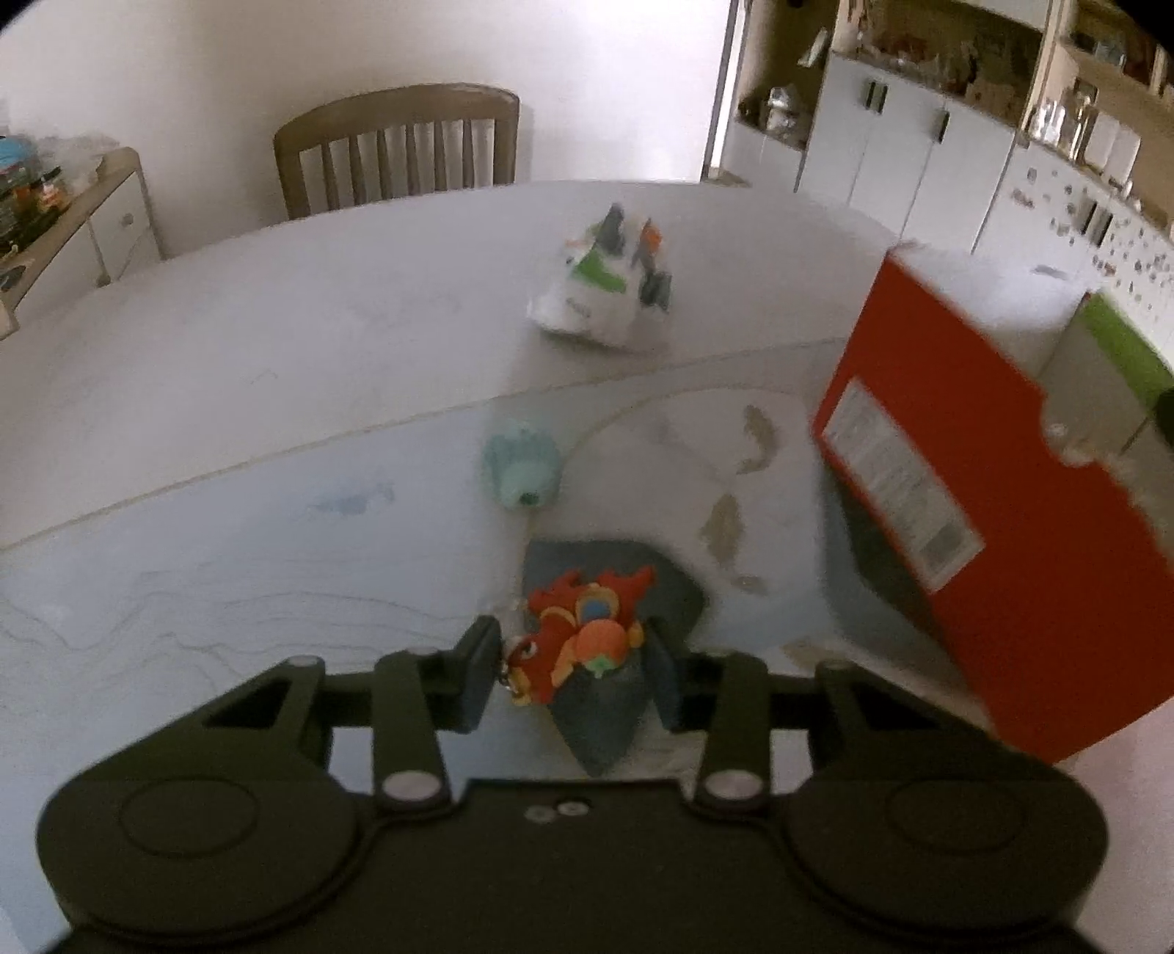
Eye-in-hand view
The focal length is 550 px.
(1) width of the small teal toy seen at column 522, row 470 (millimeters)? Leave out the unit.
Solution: 31
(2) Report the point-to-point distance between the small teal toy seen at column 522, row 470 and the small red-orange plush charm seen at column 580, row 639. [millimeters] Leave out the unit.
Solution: 85
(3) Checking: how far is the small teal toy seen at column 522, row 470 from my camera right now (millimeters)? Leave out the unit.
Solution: 203
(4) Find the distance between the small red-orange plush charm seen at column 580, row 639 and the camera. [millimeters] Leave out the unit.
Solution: 135
